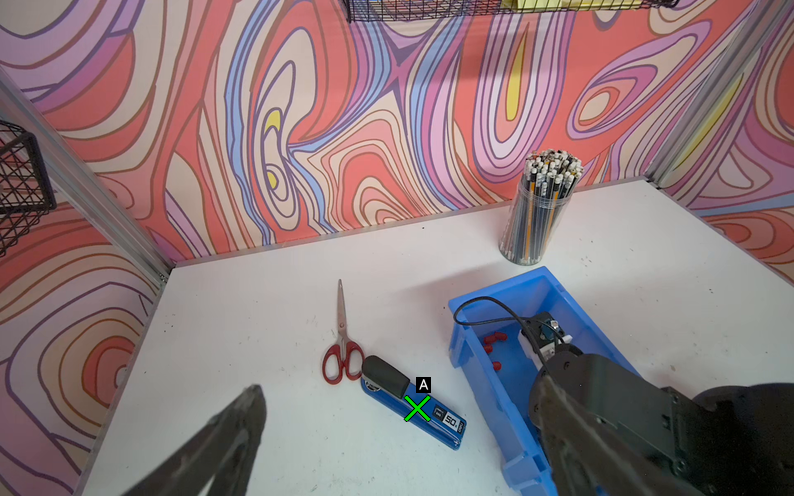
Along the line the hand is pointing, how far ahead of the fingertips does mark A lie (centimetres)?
15.7 centimeters
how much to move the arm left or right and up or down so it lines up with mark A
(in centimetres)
right 2.3 centimeters / down 23.6 centimeters
